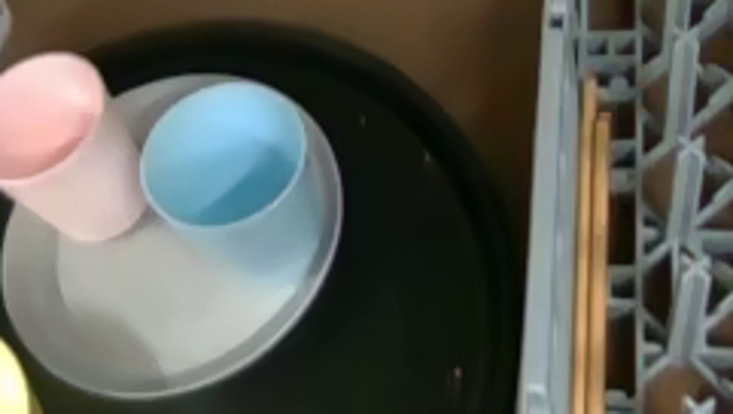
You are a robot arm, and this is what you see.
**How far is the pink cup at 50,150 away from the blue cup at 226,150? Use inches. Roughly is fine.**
roughly 4 inches

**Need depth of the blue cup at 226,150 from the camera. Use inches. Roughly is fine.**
roughly 19 inches

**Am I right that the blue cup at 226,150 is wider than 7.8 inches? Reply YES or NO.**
NO

